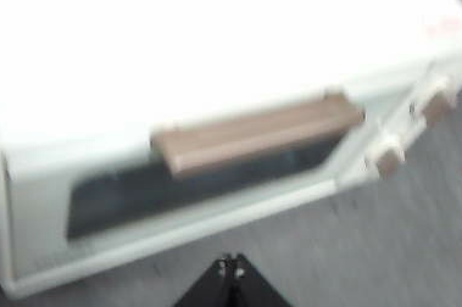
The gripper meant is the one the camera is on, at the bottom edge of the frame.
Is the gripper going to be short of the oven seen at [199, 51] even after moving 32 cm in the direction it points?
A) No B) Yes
A
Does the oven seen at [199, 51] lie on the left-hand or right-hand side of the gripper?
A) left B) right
A
